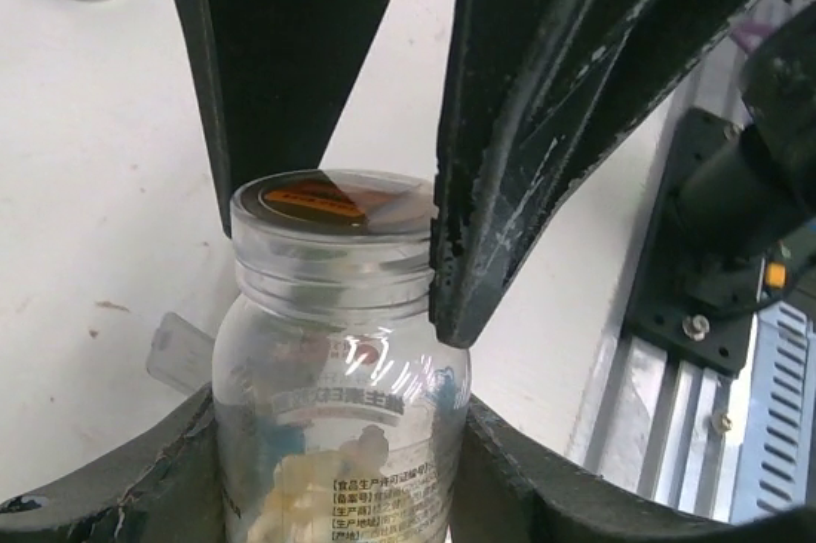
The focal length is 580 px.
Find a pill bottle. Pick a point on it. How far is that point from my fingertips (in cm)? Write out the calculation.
Where the fingertips would meet: at (342, 397), depth ≈ 14.9 cm
Pill bottle: at (339, 393), depth ≈ 9.3 cm
Ahead = object depth − fingertip depth = 9.3 − 14.9 = -5.6 cm
Right of the fingertips ≈ -0.1 cm
Down from the fingertips ≈ -0.7 cm
Distance = √(ahead² + right² + down²) = √((-5.6)² + (-0.1)² + (-0.7)²) = 5.6 cm
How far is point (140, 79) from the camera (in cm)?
34.5
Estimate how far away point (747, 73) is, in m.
0.281
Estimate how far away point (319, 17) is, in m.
0.103
